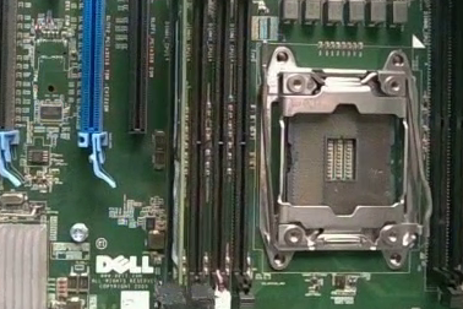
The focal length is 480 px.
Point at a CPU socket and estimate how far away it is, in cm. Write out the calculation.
Location: (341, 158)
Opposite edges: (344, 70), (344, 250)
Apparent span = 250 - 70 = 180 px
Physical span: about 8.4 cm
Depth = focal length * physical span / apparent span = 480 * 8.4 / 180 = 22.4 cm
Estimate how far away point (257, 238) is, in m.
0.226
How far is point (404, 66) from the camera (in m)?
0.231
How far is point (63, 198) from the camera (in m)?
0.224
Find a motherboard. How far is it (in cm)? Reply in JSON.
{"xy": [216, 66], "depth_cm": 22.5}
